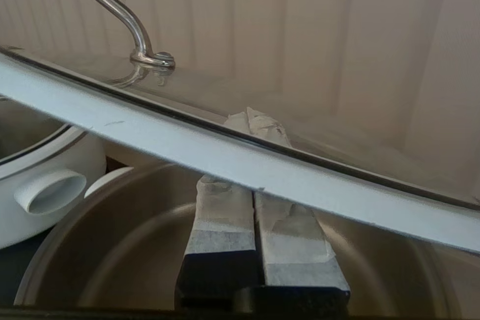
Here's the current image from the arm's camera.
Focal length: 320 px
Q1. If the image were rotated by two quarter turns, would the handle sit on the right or left?
A1. Right.

Q2. Suppose the picture is rotated 270 degrees clockwise. Is the handle then in the top or bottom half?
A2. Bottom.

Q3. For the shortest reach from an image edge to the pot located at x=5, y=165, should the arm enter from the right or left edge?
A3. Left.

